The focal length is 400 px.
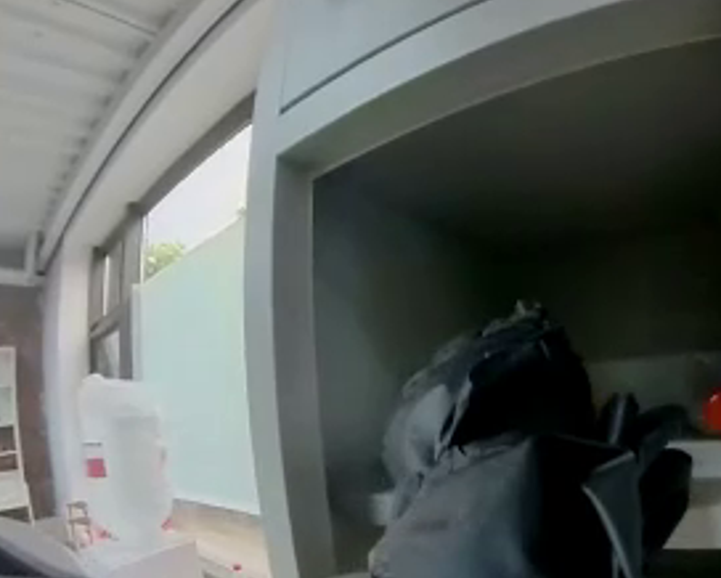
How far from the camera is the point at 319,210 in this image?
12.30 inches

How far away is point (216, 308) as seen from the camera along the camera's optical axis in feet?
6.230

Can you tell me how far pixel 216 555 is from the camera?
5.149 feet

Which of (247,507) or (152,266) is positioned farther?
(152,266)

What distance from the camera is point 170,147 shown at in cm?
232.0

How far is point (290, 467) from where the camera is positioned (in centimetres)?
21.3

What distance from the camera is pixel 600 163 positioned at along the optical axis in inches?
10.64

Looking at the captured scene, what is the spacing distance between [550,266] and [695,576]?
447mm

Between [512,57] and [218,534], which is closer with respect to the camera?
[512,57]

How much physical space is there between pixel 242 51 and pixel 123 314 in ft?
5.902

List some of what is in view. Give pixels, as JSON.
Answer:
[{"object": "folded black umbrella", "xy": [520, 486]}]

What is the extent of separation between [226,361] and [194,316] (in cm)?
40.2

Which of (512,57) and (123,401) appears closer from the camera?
(512,57)

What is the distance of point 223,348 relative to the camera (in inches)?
71.19

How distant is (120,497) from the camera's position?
40.42 inches

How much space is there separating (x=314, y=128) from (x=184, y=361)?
2.114 m

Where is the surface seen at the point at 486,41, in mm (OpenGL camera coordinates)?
(49, 113, -166)

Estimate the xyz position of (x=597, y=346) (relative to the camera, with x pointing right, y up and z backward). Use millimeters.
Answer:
(290, -62, -434)
